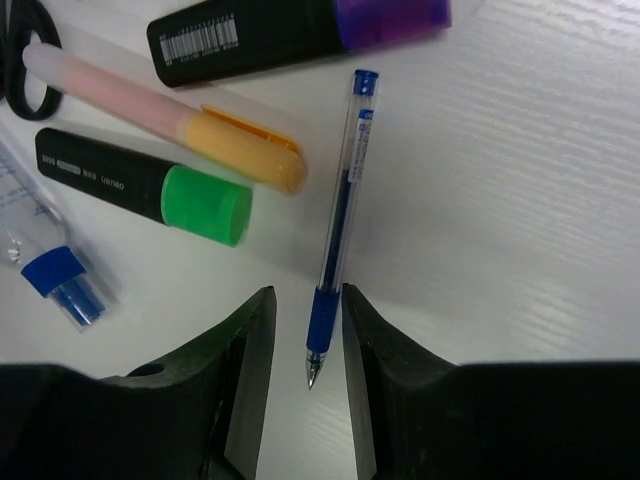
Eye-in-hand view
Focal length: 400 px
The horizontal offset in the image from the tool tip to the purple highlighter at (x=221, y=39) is 2.9 cm left.
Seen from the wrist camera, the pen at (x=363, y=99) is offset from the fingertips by 2.0 cm right.
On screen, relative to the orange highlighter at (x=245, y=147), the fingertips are lower.
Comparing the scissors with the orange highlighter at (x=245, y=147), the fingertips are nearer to the orange highlighter.
